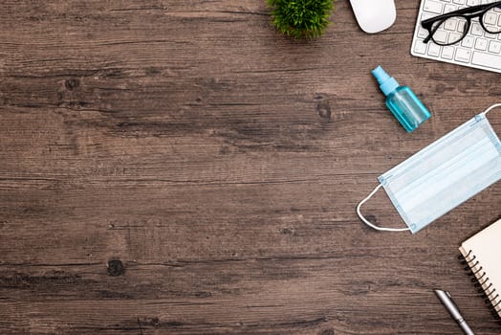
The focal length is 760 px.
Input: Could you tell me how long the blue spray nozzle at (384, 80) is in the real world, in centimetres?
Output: 4.0 cm.
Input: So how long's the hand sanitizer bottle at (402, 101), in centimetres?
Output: My estimate is 10.1 cm.
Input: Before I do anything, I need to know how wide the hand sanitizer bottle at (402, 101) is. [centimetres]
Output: Close to 4.2 cm.
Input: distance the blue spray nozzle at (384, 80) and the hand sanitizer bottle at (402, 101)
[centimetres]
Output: I get 3.9 cm.
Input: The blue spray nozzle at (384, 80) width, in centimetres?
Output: I'd put it at 2.1 cm.
